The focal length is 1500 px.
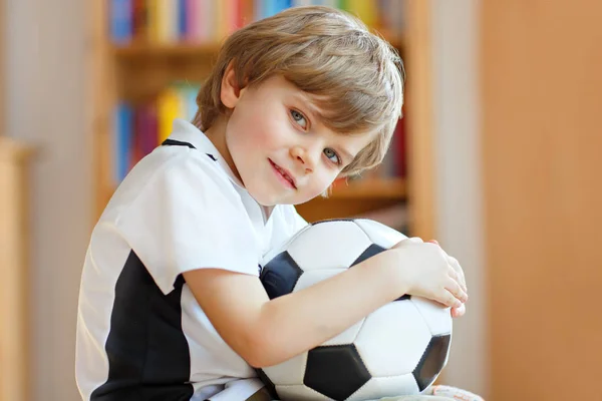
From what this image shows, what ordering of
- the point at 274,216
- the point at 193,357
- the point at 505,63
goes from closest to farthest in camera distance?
the point at 193,357
the point at 274,216
the point at 505,63

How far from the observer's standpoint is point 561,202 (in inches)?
157

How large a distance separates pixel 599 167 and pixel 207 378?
165cm

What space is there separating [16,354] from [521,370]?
1.73 m

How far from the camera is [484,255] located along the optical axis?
570 centimetres

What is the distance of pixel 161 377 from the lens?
208 centimetres

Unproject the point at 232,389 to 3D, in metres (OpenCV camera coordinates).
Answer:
(-0.10, 0.26, 2.08)

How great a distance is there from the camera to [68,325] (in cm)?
596

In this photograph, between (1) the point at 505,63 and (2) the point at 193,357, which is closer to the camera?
(2) the point at 193,357

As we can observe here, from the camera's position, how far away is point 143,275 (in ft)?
6.66

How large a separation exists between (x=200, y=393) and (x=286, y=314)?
0.26 m

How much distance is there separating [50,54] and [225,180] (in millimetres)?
4117

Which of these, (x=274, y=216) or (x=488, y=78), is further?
(x=488, y=78)

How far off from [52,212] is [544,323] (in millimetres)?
2393

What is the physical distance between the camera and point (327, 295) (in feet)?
6.37

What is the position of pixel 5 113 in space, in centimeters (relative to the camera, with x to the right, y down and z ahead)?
(-118, -35, 600)

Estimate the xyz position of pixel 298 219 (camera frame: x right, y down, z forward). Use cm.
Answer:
(0, 3, 276)

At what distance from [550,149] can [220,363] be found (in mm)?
2226

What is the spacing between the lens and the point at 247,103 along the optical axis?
2.20m

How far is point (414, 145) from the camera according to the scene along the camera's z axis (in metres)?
4.94

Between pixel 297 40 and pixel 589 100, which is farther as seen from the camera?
pixel 589 100

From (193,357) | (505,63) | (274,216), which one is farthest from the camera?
(505,63)

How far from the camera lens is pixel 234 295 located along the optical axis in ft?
6.30
